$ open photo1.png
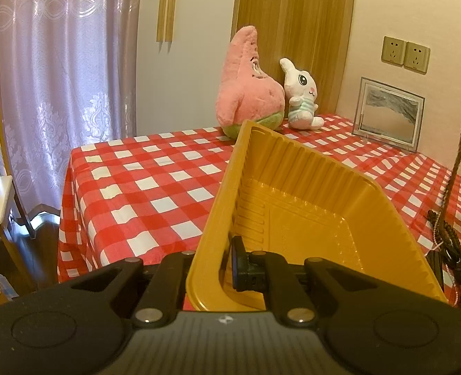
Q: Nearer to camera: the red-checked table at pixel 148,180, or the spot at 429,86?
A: The red-checked table at pixel 148,180
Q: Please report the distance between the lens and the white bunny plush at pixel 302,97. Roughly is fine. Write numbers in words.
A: Sixty centimetres
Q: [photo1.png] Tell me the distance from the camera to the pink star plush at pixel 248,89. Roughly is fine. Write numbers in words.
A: Forty-eight centimetres
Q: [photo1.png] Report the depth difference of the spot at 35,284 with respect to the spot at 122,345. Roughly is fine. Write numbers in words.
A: Eighty-seven centimetres
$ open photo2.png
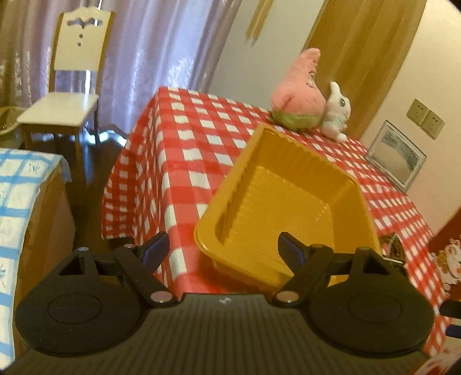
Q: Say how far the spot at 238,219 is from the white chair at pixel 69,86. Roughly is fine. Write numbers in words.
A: One hundred forty-three centimetres
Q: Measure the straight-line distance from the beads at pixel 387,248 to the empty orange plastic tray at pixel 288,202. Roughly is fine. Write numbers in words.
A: Twenty-six centimetres
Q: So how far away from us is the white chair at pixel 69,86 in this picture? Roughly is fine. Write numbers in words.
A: One hundred one centimetres
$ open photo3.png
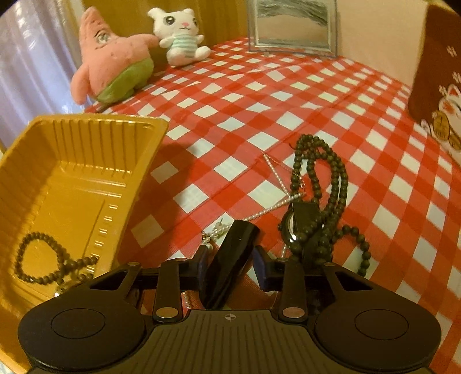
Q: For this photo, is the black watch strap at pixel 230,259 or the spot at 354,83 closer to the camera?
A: The black watch strap at pixel 230,259
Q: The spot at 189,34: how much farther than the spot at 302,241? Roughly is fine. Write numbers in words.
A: Twenty-six centimetres
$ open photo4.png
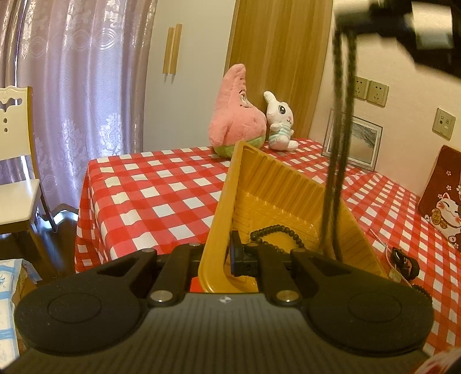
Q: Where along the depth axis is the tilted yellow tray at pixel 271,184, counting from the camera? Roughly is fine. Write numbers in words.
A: Thirty-three centimetres
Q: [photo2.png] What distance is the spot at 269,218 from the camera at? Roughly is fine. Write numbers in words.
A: Twenty-eight centimetres
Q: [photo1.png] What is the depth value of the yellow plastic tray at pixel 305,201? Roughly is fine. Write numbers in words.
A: Thirty-four centimetres
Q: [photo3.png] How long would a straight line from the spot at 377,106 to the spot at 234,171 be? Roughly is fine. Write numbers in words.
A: Twenty-eight centimetres
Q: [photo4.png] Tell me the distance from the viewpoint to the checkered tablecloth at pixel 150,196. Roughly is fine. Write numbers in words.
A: Thirty-four centimetres
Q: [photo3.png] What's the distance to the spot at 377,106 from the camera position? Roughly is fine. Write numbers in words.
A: Twenty-seven centimetres
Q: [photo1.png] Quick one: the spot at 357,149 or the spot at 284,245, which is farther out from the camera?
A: The spot at 357,149
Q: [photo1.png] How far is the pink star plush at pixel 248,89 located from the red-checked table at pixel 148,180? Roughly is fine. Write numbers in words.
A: Twenty-six centimetres
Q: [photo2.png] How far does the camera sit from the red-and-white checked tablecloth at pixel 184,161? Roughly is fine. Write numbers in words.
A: Thirty centimetres
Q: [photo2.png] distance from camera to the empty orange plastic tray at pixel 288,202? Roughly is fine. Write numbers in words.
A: Thirty-two centimetres
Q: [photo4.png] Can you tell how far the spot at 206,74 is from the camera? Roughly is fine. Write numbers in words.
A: Sixty-two centimetres
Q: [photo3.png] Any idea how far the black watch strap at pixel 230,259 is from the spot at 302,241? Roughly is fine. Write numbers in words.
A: Five centimetres
